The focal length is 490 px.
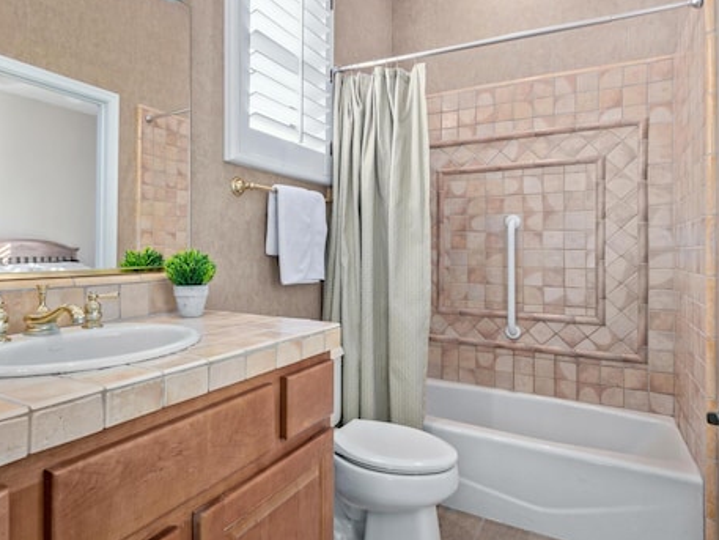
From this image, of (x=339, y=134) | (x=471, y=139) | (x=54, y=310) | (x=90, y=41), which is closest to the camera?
(x=54, y=310)

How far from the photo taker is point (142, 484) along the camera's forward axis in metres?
0.74

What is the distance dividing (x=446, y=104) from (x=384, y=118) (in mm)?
756

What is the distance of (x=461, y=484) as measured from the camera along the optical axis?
2155mm

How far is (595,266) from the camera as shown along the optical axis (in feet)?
8.26

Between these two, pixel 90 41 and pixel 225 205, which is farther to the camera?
pixel 225 205

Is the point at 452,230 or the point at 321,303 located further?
the point at 452,230

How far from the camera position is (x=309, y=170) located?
2157 mm

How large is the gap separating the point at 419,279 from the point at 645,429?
1.25 m

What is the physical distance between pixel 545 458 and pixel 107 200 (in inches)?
72.0

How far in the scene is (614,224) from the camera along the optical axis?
247 cm

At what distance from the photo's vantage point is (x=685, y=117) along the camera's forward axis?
2.08 m

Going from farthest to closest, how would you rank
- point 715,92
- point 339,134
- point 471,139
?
point 471,139, point 339,134, point 715,92

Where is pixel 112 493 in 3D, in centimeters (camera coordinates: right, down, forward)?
(-36, 32, 69)

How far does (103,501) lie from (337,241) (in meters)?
1.68

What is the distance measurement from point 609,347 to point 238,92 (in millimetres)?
2095

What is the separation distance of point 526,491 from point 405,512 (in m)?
0.59

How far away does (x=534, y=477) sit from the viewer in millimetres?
2029

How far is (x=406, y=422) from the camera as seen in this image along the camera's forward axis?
2.19 m

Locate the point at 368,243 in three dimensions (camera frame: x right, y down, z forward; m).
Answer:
(0.04, -0.12, 2.22)

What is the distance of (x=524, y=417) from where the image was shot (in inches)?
104

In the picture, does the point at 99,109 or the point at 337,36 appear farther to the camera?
the point at 337,36

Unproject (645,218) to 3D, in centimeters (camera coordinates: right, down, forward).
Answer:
(134, -25, 242)
